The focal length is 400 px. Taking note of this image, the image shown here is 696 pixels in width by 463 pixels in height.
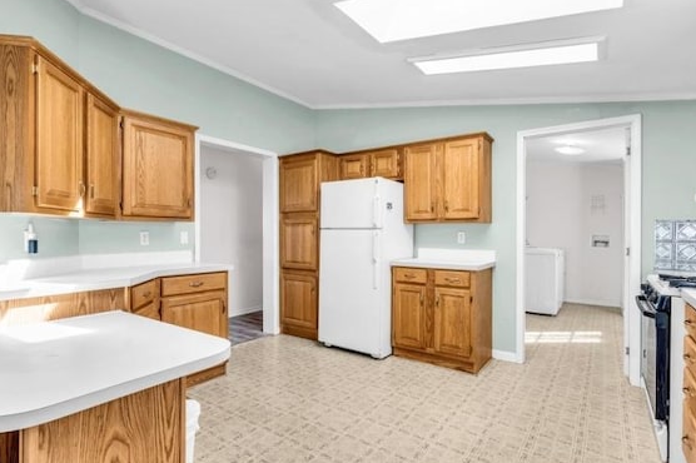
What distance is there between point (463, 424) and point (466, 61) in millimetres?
2603

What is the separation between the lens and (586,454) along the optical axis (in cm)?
222

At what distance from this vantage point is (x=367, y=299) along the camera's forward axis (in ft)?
12.6

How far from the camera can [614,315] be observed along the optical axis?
225 inches

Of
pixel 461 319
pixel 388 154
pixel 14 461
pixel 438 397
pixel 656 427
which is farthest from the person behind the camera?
pixel 388 154

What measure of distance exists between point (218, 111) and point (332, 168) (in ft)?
4.46

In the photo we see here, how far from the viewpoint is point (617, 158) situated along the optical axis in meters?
6.17

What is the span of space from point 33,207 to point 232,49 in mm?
2158

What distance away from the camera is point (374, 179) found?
3.78 metres

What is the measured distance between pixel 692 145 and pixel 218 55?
13.0ft

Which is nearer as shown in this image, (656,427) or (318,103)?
(656,427)

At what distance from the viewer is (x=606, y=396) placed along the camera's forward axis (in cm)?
300

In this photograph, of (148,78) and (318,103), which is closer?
(148,78)

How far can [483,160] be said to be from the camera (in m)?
3.67

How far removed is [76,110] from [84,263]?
1.19 metres

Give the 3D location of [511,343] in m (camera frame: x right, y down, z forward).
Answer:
(1.55, 1.06, 3.80)

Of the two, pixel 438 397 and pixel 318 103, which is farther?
pixel 318 103

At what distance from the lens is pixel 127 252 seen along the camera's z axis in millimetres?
3122

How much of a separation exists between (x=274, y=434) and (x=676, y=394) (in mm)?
2185

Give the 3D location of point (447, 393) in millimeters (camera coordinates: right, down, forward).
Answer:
(751, 1228, 3018)

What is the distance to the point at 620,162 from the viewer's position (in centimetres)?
640

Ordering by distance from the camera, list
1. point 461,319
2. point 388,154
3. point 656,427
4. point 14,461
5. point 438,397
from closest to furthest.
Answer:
point 14,461 < point 656,427 < point 438,397 < point 461,319 < point 388,154

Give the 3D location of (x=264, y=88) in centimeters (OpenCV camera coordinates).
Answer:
(-92, -158, 436)
